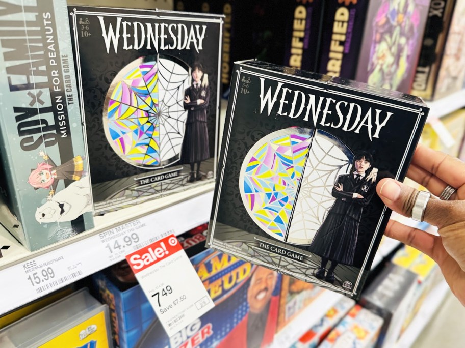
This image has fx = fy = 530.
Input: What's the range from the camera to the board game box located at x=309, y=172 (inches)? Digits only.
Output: 15.0
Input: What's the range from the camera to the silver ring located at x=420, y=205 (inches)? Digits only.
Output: 15.1
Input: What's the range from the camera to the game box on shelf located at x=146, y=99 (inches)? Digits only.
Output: 15.5
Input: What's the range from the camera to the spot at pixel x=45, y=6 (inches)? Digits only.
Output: 12.2
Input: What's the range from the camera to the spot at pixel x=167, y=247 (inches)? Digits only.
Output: 16.0
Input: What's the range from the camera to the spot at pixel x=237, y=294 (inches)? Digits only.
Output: 20.5
